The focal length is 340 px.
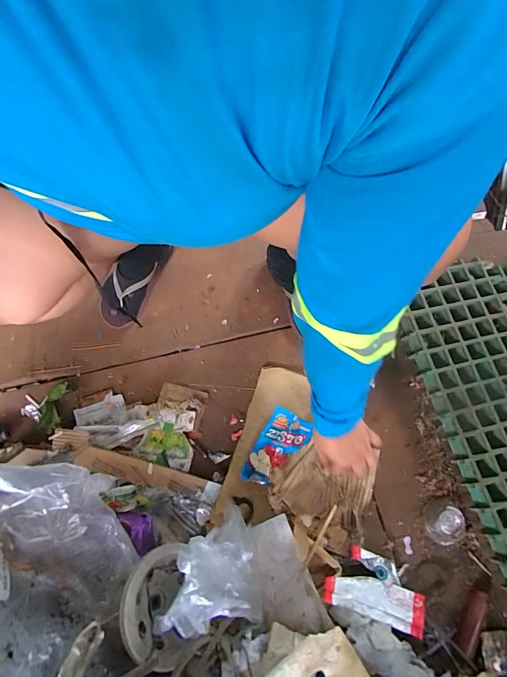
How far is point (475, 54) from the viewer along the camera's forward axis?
113mm

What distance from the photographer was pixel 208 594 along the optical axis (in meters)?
0.413

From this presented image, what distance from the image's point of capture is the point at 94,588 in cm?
51.7

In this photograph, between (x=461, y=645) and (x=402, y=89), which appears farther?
(x=461, y=645)

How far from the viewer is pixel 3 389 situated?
2.143 ft

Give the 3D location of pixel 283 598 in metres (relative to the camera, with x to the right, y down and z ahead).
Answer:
(0.046, 0.399, 0.528)

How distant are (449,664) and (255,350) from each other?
0.597 metres

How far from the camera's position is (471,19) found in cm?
10.6

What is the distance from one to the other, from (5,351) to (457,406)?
0.852m

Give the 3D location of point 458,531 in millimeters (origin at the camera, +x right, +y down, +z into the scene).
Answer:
(345, 325, 578)

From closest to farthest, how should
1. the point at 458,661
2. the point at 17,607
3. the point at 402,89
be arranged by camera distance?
the point at 402,89
the point at 17,607
the point at 458,661

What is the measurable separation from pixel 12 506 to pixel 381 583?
561mm

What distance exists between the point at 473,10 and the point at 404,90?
25 millimetres

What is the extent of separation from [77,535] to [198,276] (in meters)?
0.507

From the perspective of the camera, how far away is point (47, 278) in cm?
39.8

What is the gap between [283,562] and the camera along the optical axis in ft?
1.752

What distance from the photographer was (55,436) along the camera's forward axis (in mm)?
598

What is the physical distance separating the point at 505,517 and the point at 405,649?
25.7 centimetres

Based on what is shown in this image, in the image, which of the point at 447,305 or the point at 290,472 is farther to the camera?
the point at 447,305

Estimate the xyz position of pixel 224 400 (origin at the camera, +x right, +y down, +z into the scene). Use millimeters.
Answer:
(-56, 120, 664)

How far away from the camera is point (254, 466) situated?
0.602 meters

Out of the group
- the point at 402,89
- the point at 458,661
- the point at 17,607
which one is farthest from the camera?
the point at 458,661

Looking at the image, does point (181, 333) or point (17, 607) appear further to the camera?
point (181, 333)
